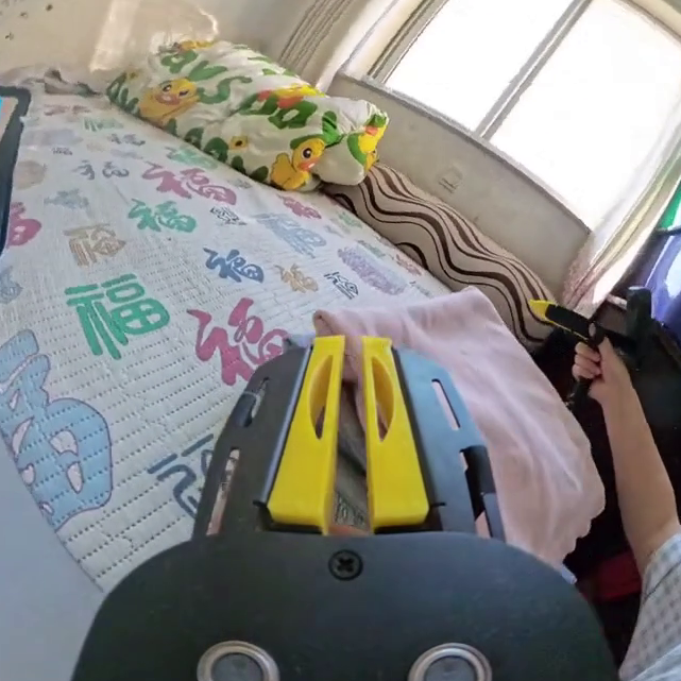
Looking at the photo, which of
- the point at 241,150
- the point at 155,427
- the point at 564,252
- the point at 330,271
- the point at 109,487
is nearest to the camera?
the point at 109,487

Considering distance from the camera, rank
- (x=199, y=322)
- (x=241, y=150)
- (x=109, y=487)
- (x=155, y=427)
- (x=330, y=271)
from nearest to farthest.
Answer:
(x=109, y=487) → (x=155, y=427) → (x=199, y=322) → (x=330, y=271) → (x=241, y=150)

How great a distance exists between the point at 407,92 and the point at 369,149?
3.196 ft

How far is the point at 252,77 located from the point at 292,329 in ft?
3.92

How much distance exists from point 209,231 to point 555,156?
5.832 ft

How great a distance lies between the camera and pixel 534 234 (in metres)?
1.20

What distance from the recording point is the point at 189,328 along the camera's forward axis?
0.32m

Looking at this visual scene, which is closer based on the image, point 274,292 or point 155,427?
point 155,427

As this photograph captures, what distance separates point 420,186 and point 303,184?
0.72m

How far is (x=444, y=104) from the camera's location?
4.635 feet

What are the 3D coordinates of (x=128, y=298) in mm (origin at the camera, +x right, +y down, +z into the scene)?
(-254, -49, 302)

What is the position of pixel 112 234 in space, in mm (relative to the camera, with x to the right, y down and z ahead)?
(-342, -154, 351)

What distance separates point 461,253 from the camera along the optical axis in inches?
42.76

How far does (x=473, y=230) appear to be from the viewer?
1170 mm

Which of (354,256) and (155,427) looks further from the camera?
(354,256)

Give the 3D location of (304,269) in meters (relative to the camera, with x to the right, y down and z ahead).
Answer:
(-0.071, -0.139, 0.570)

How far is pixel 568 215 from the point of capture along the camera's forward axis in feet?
3.56

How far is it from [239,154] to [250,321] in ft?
2.54

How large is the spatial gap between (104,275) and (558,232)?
5.357ft

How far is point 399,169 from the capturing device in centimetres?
143.4

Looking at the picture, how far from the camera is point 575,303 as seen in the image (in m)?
1.00

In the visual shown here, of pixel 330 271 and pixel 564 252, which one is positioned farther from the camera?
pixel 564 252

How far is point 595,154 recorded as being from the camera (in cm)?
104.6
